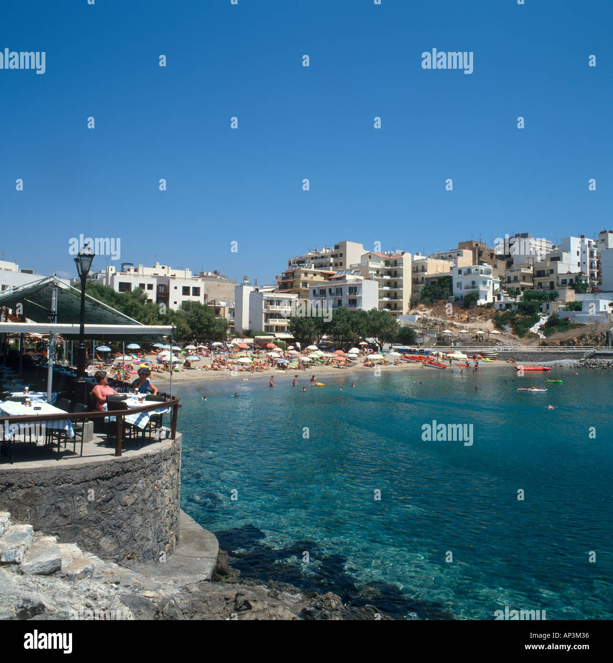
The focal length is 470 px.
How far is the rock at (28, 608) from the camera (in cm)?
541.4
